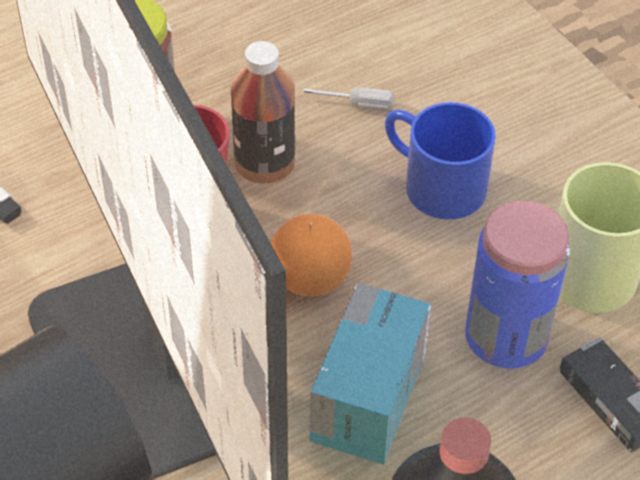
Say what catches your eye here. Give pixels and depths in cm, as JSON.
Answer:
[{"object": "screwdriver", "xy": [364, 97], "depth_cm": 146.1}, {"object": "bottle", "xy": [263, 117], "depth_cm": 133.8}]

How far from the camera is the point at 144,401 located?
1240 mm

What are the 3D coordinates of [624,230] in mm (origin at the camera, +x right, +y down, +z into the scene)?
(281, -9, 1334)

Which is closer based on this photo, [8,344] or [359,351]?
[359,351]

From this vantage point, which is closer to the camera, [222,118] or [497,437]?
[497,437]

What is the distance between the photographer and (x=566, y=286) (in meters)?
1.307

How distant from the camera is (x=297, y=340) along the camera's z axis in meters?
1.294

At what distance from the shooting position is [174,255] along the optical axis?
97.2 cm

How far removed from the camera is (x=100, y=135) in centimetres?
109.8

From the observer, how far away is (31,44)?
129.2 cm

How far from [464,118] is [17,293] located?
0.450 m

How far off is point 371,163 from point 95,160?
353mm

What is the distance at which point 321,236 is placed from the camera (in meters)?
1.282

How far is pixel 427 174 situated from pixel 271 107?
0.518 ft

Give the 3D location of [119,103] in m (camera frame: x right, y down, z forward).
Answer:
(-0.136, -0.092, 0.978)

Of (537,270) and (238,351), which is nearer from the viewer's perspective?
(238,351)

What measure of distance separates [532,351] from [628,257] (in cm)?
11.7

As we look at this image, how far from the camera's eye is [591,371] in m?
1.250
